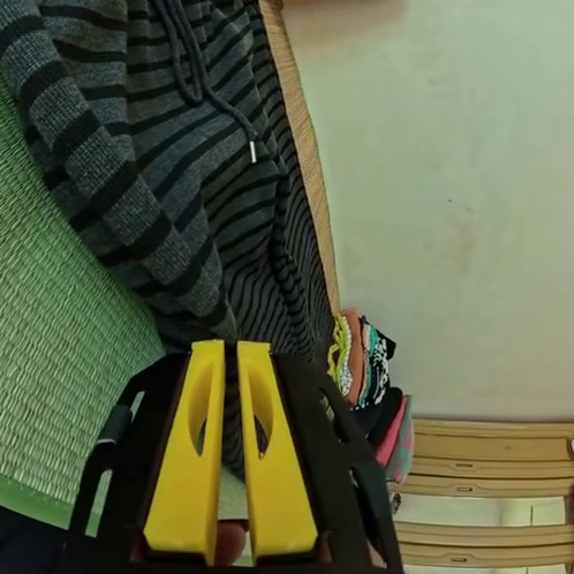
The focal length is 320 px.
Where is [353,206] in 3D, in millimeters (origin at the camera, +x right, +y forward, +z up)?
(229, 1110, 278)

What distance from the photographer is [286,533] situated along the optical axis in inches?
2.16

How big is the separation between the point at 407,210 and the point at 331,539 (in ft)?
3.81

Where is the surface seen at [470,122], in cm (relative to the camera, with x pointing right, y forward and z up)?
(55.3, 84.7, 50.6)

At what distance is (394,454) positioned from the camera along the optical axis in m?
1.31

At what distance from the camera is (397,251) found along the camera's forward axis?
1.21m

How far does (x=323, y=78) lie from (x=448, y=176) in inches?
19.09

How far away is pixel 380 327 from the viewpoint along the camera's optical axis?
1498 mm

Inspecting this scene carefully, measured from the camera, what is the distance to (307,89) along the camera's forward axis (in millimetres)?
865

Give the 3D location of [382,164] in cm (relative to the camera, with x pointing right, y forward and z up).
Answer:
(30.5, 99.6, 39.3)

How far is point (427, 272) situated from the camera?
125.2 centimetres

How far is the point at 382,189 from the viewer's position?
105.6cm

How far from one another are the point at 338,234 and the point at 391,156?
341 mm

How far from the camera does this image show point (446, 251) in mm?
1178

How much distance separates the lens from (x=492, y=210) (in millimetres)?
1026
